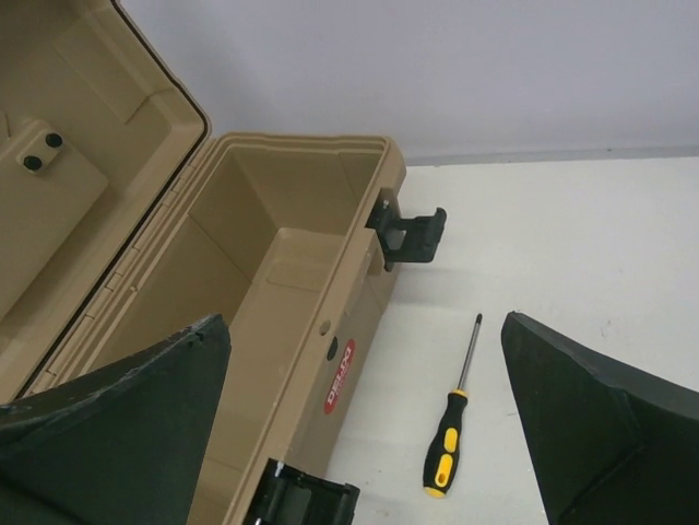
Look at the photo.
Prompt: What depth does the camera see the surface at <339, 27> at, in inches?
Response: 22.7 inches from the camera.

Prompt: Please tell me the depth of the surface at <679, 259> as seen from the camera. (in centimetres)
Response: 50.2 centimetres from the camera.

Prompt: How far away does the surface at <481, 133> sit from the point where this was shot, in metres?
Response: The depth is 0.661 metres.

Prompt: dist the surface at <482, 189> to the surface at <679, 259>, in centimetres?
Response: Just about 25.0 centimetres.

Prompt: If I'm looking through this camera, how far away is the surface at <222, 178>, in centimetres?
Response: 56.7 centimetres.

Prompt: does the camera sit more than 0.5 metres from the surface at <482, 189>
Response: yes

